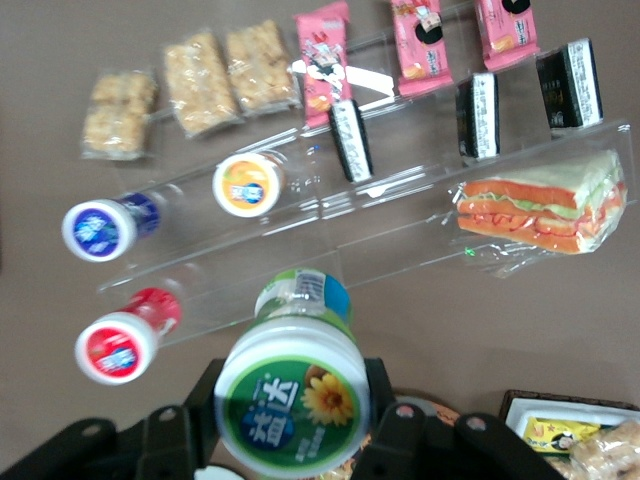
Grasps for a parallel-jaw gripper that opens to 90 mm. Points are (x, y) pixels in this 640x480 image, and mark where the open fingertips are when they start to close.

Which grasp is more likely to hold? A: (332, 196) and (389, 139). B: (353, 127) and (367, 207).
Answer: A

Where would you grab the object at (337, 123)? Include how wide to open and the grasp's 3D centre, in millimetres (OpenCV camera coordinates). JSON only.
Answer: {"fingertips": [[323, 149], [374, 136]], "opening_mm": 52, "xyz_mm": [24, -96, 380]}

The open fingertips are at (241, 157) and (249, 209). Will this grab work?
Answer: No

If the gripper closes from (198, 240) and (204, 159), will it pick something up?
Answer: No

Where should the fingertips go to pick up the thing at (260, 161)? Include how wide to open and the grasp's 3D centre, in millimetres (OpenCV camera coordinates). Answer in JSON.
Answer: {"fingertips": [[235, 144], [269, 220]], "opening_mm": 77, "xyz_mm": [-67, -54, 362]}

